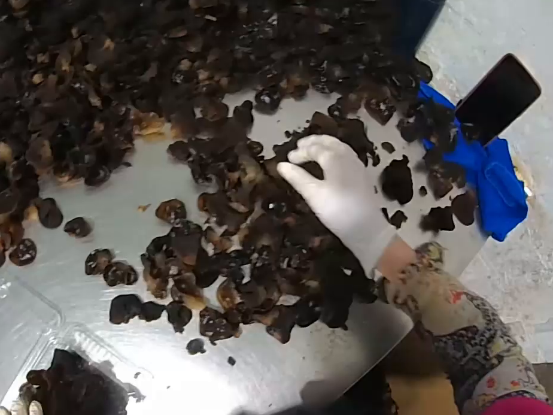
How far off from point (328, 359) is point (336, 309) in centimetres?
6.0

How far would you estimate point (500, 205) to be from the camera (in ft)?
1.640

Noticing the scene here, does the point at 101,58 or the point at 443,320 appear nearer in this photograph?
the point at 443,320

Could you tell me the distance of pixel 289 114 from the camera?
525mm

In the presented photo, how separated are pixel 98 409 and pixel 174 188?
0.943 ft

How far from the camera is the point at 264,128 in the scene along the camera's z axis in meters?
0.501

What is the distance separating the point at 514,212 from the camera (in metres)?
0.491

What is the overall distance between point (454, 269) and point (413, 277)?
220 millimetres

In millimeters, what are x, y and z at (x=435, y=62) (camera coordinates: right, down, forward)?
(288, -249, 565)

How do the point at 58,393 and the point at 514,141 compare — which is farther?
the point at 514,141

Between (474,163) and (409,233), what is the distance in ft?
0.549

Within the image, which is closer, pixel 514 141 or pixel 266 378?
pixel 266 378

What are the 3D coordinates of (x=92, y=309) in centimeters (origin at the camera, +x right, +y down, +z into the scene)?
(-21.5, 12.2, 38.5)

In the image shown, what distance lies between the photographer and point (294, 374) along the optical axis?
394 millimetres

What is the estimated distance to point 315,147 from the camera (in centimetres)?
38.4

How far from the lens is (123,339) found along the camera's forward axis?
379 millimetres

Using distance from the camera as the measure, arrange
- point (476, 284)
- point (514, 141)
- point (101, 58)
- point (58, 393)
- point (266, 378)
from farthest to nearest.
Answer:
point (476, 284)
point (514, 141)
point (101, 58)
point (266, 378)
point (58, 393)

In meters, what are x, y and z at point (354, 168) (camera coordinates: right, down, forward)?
(0.079, -0.039, 0.363)

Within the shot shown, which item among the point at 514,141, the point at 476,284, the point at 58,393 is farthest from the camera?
the point at 476,284

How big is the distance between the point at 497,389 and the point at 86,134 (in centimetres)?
55.9

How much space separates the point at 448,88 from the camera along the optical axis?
57.2 centimetres

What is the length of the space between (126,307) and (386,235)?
29.4 centimetres

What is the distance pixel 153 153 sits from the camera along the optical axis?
47.3 cm
